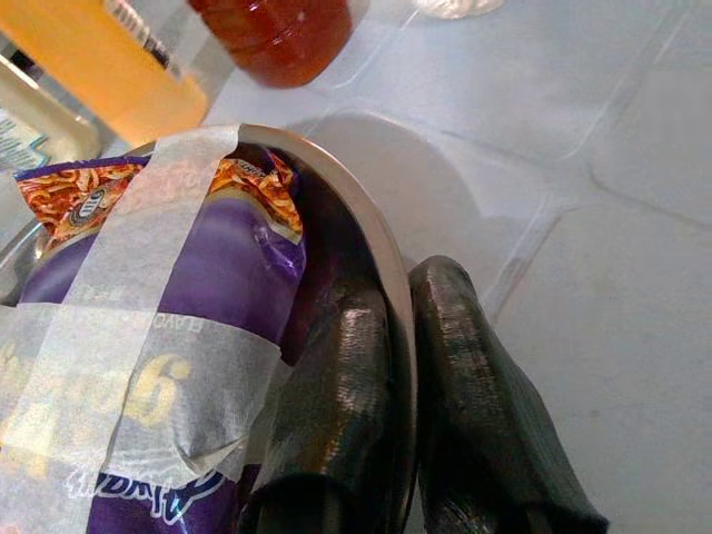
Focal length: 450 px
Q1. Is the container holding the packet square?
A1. No, the container has a curved, round rim.

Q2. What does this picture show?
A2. A purple snack packet wrapped with strips of whitish tape sits in a round metal container gripped at its rim by two dark fingers, with bottles standing nearby on a pale surface.

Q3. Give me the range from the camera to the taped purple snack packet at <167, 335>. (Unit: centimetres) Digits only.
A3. 9.5

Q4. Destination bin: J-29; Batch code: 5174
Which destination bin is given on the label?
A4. The destination bin is J-29.

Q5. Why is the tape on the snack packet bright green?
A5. The tape on the packet isn't green; it is whitish and semi-transparent.

